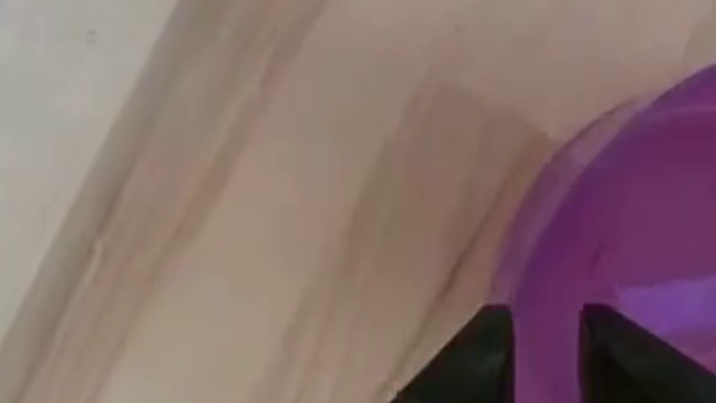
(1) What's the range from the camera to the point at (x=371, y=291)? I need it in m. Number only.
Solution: 0.148
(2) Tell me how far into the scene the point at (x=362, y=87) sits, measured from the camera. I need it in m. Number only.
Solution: 0.140
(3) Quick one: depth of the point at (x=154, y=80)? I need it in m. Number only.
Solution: 0.138
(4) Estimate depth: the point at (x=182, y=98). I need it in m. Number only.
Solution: 0.139
